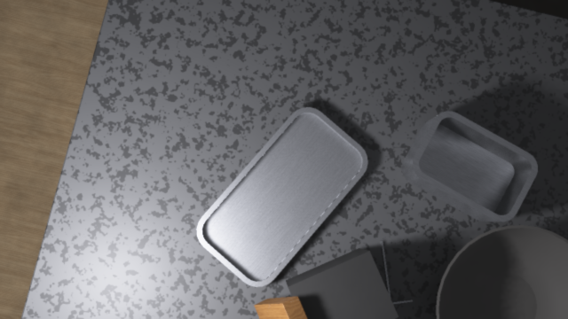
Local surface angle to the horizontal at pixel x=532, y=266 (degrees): 37 degrees
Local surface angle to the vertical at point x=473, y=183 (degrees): 90 degrees
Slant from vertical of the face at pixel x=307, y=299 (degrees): 90 degrees
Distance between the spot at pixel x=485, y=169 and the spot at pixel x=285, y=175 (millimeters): 240 mm
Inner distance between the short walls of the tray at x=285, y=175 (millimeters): 197 mm
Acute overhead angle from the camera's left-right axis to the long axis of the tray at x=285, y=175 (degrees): 49 degrees
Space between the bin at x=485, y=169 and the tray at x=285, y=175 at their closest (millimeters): 44 mm
